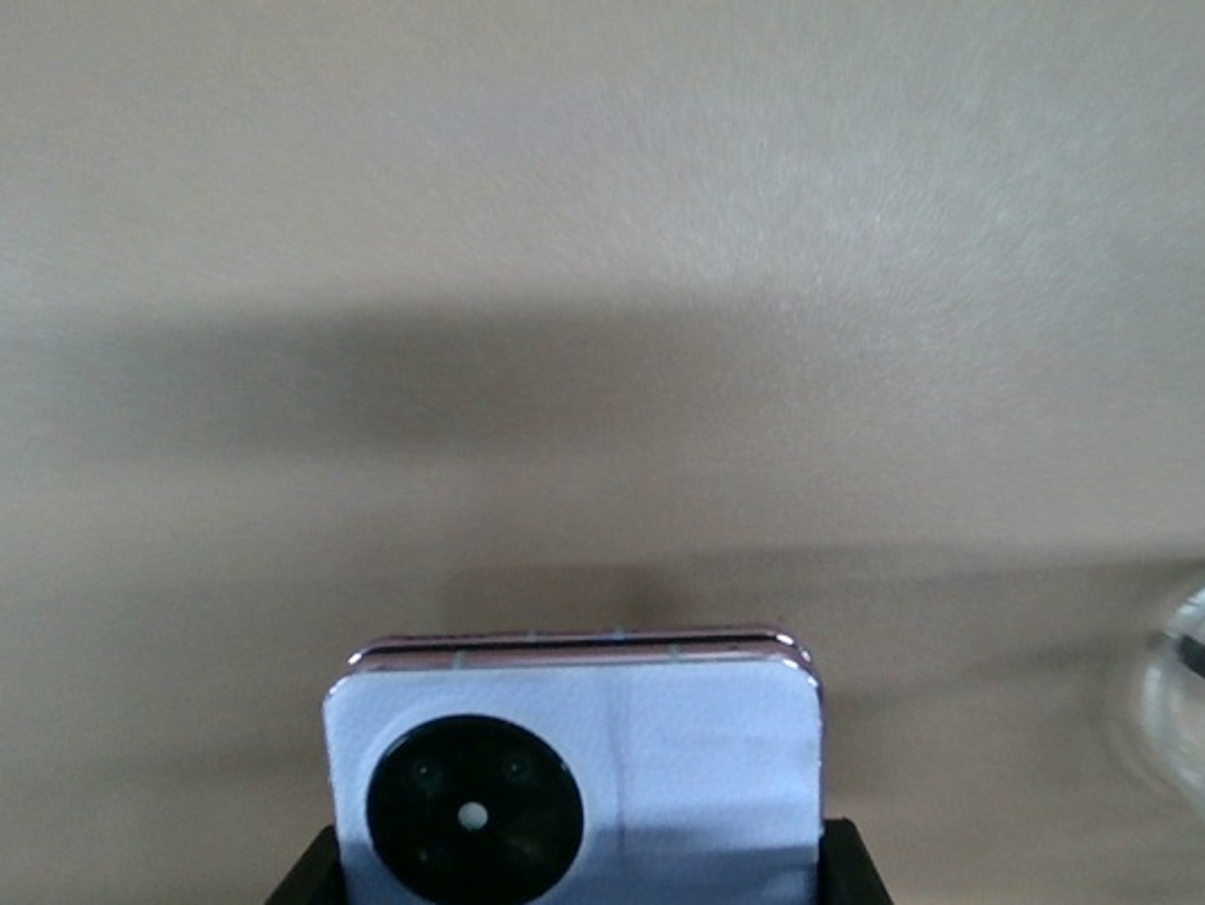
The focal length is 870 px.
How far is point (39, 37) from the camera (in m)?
0.169
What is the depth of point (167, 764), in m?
0.209
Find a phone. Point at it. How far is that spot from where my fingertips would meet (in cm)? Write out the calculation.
Where the fingertips would meet: at (590, 847), depth ≈ 16.4 cm
Phone: at (580, 814), depth ≈ 12.8 cm
Forward = object depth − fingertip depth = 12.8 − 16.4 = -3.6 cm
Right of the fingertips ≈ 0.1 cm
Down from the fingertips ≈ -1.8 cm
Total distance = √(forward² + right² + down²) = √((-3.6)² + 0.1² + (-1.8)²) = 4.0 cm
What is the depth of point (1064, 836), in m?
0.208
